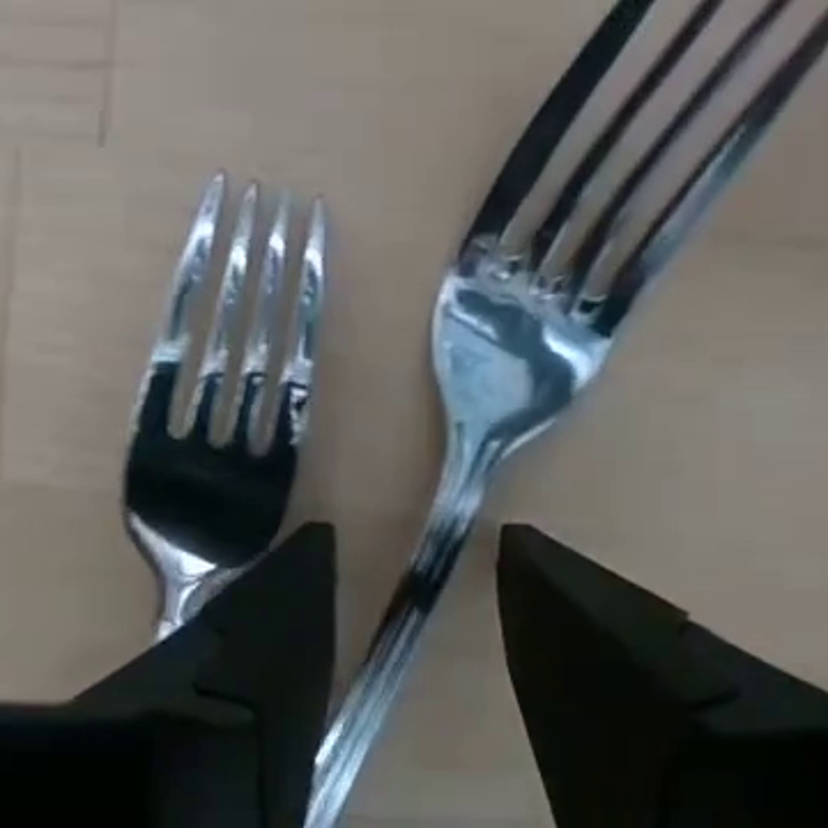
Query: From the jaws, how far left or right is the fork at (208,479)? Answer in a sentence.
Result: Seen from the wrist camera, the fork at (208,479) is offset from the fingertips by 2.8 centimeters to the left.
Query: How far away from the viewer does the fork at (208,479) sit? Answer in a sentence.
Result: The camera is separated from the fork at (208,479) by 9.5 centimeters.
